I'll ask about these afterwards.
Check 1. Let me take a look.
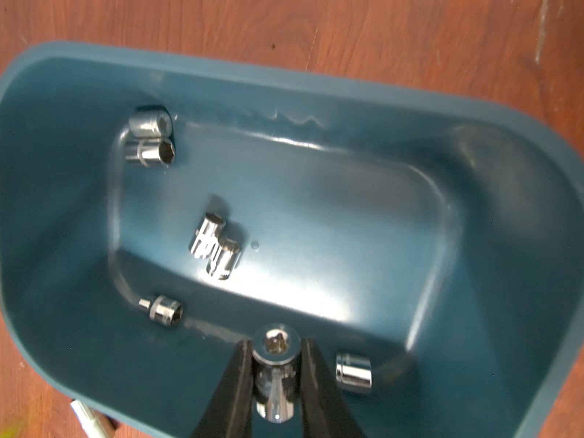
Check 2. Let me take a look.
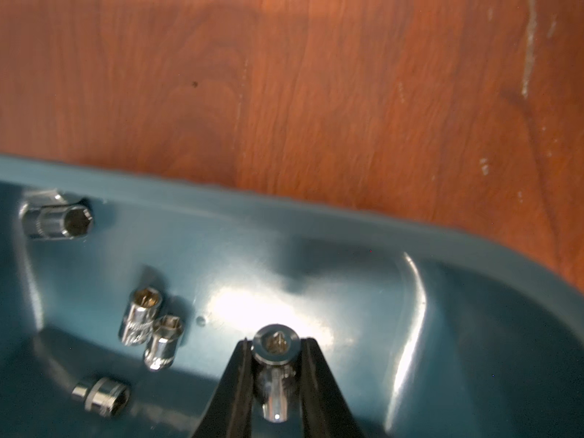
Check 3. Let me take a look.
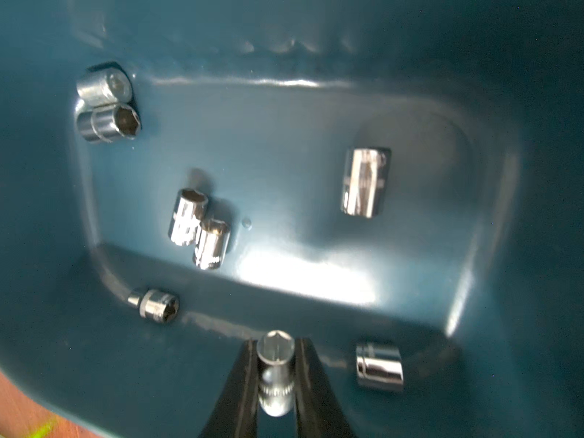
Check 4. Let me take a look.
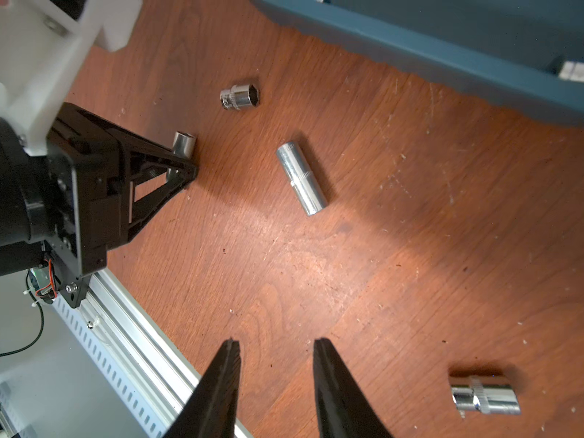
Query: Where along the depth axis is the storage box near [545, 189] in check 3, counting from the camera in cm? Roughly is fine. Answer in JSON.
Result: {"result_cm": 9}
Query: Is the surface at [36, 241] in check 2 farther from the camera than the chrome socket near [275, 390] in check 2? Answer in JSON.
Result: {"result": true}
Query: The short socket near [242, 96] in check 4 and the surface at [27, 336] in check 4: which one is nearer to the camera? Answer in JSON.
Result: {"result": "short socket near [242, 96] in check 4"}
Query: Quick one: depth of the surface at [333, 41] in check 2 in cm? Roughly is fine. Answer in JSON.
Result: {"result_cm": 13}
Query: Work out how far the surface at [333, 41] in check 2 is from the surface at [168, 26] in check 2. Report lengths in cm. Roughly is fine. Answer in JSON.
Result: {"result_cm": 10}
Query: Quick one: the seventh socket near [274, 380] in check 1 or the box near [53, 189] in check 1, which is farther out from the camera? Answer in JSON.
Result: {"result": "box"}
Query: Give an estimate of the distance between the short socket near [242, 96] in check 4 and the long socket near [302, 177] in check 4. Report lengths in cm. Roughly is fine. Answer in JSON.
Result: {"result_cm": 7}
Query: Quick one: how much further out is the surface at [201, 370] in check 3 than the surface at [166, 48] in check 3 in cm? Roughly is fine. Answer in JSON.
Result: {"result_cm": 3}
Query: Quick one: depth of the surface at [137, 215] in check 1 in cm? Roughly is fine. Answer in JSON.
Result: {"result_cm": 17}
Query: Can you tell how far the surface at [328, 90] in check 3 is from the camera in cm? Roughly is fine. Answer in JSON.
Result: {"result_cm": 10}
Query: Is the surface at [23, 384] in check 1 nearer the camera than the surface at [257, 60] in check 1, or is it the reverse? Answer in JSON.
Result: {"result": "surface at [257, 60] in check 1"}
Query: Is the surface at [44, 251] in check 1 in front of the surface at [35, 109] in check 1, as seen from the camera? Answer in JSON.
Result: {"result": false}
